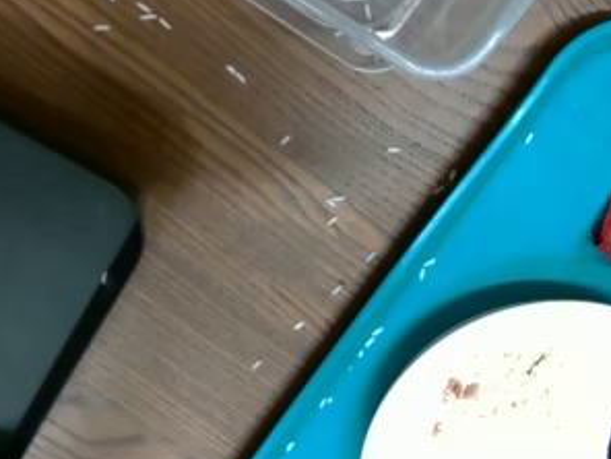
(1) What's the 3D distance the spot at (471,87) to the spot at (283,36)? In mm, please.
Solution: 90
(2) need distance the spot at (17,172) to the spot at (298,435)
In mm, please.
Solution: 191
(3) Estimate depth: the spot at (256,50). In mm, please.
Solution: 299
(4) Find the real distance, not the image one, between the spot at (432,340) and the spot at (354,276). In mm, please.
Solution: 53
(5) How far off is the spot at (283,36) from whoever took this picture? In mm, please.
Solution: 298
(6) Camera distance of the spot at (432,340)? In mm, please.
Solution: 343
